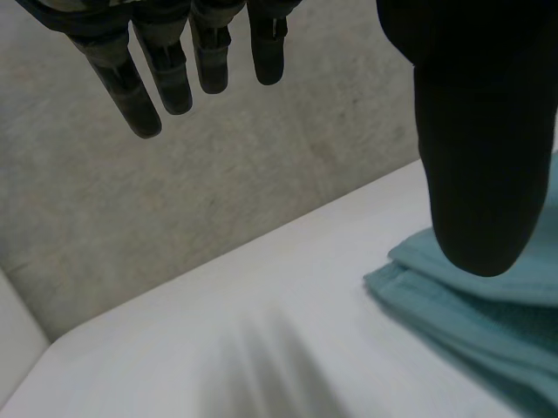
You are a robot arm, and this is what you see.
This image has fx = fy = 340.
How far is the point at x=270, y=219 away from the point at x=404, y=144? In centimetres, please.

33.1 centimeters.

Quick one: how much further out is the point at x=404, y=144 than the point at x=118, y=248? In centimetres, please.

12.7 centimeters.

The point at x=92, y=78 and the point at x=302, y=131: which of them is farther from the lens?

The point at x=302, y=131.

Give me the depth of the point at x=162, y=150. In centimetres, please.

60.4 centimeters.

